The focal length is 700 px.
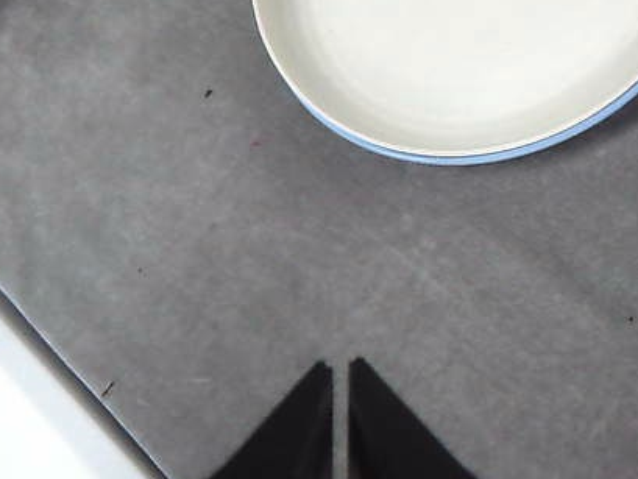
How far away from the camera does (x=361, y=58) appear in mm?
337

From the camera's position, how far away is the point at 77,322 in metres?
0.367

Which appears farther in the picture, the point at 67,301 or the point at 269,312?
the point at 67,301

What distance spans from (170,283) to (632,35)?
0.240 metres

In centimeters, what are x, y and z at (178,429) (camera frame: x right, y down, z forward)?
(-6.5, 8.9, 33.4)

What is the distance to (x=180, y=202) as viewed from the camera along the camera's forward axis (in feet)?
1.194

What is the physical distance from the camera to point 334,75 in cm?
33.5

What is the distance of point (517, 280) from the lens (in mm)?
296

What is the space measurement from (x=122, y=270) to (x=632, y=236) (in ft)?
0.797

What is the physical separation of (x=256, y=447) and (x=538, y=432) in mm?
216

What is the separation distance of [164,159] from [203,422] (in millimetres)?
137

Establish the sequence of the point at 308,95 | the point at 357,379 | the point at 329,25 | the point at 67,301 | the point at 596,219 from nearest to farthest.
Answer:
the point at 357,379, the point at 596,219, the point at 308,95, the point at 329,25, the point at 67,301

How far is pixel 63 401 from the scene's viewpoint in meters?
0.357

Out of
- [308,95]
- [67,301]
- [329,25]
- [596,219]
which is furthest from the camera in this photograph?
[67,301]

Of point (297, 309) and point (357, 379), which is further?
point (297, 309)

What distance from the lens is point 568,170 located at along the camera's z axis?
299 mm

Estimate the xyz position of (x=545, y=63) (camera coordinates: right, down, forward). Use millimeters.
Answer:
(99, -77, 303)

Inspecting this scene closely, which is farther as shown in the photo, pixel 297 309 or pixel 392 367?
pixel 297 309

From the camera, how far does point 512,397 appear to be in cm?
28.6

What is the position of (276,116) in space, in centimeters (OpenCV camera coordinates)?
(-2.2, -6.3, 35.8)

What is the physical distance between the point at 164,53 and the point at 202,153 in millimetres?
68

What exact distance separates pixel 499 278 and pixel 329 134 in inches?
4.31

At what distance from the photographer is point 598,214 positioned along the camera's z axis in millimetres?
290
